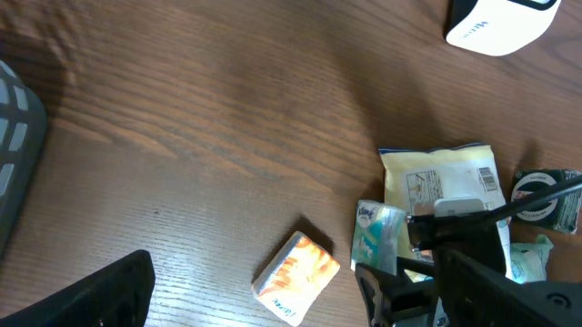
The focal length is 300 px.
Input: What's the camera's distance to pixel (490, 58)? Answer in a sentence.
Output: The camera sees pixel (490, 58) at a depth of 35.3 centimeters.
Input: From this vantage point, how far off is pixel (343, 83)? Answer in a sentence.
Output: Pixel (343, 83) appears at a camera distance of 31.7 centimeters.
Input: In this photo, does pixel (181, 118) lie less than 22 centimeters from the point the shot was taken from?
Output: Nope.
